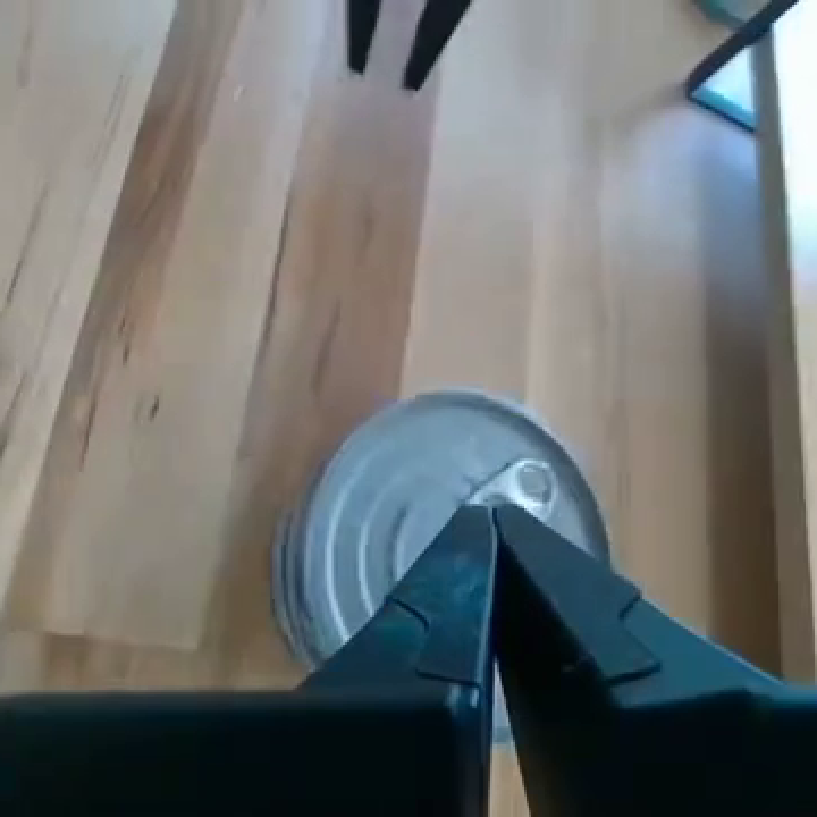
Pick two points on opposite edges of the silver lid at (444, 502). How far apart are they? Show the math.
True size ≈ 8.3 cm
Edges: (275, 562), (571, 458)
Size in the image = √((571 - 275)² + (562 - 458)²) = 314 px
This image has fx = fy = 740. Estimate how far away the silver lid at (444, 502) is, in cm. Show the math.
Depth = focal length × true size / size in the image = 740 × 8.3 / 314 = 19.6 cm
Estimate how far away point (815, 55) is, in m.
0.294
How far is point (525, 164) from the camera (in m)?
0.268
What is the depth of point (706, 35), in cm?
34.2
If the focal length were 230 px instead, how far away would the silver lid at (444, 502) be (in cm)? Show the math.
Depth = focal length × true size / size in the image = 230 × 8.3 / 314 = 6.1 cm
